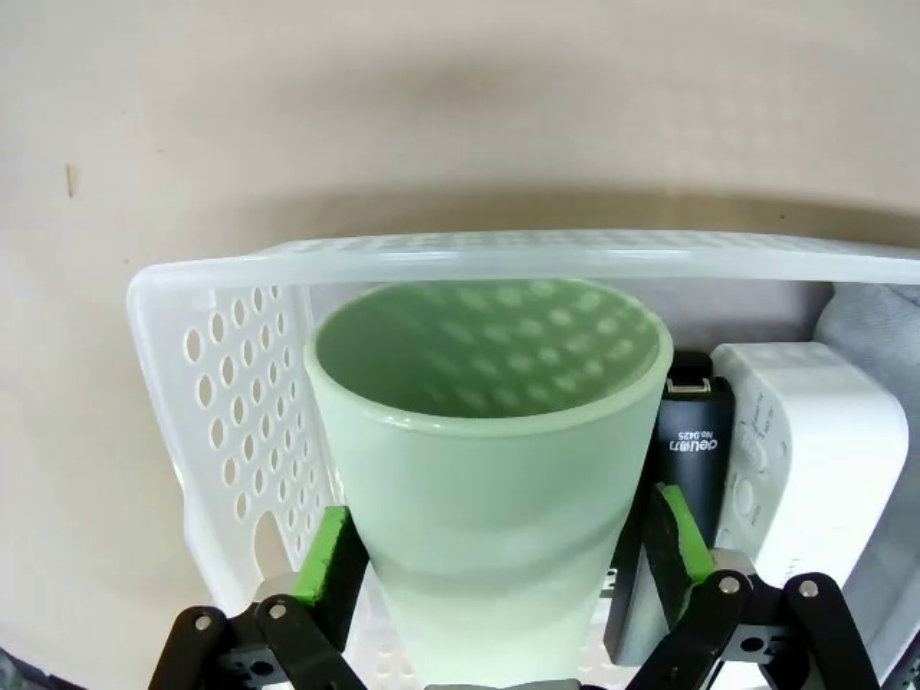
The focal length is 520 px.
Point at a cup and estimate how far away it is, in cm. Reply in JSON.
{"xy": [490, 431], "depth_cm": 8.4}
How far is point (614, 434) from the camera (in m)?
0.092
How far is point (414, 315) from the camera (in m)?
0.122
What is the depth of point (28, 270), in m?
0.168
